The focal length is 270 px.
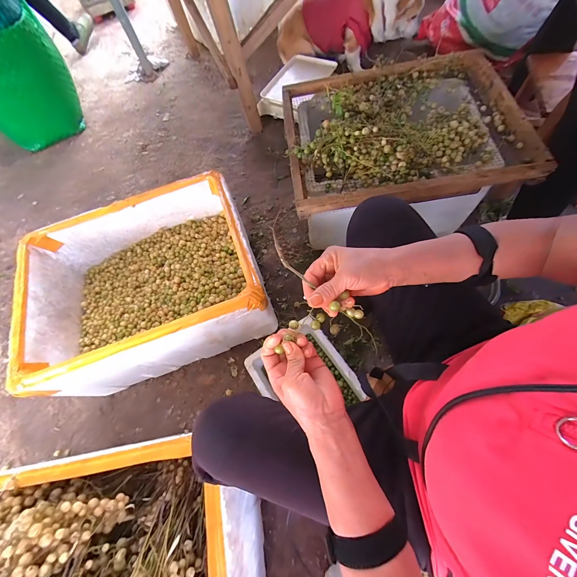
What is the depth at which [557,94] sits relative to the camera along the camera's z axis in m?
0.741

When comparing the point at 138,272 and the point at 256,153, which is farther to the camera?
the point at 256,153

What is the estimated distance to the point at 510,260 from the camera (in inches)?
12.07

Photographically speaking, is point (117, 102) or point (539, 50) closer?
point (539, 50)

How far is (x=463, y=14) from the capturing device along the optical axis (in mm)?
1058

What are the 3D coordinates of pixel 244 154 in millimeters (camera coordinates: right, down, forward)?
(-191, -590, 1163)

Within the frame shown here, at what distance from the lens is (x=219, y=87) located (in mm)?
1357

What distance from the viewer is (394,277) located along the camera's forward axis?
0.308 metres

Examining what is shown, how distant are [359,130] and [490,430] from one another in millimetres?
654

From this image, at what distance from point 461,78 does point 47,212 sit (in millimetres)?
1555

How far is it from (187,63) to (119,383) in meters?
1.623

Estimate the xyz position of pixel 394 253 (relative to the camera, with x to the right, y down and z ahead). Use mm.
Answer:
(124, -41, 311)

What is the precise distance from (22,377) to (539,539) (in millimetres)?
809

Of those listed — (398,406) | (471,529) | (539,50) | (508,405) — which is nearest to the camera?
(471,529)

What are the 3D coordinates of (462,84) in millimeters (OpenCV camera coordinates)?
(484, -566, 737)

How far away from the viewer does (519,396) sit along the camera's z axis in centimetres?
20.0

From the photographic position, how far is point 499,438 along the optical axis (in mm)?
193

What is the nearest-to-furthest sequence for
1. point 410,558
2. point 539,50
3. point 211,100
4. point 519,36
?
point 410,558, point 539,50, point 519,36, point 211,100

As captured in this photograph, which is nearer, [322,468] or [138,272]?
[322,468]

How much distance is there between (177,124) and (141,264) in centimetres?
86.6

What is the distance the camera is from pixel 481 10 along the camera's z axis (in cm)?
101.2

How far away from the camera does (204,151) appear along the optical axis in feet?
3.943

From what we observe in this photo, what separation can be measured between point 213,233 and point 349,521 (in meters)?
0.765
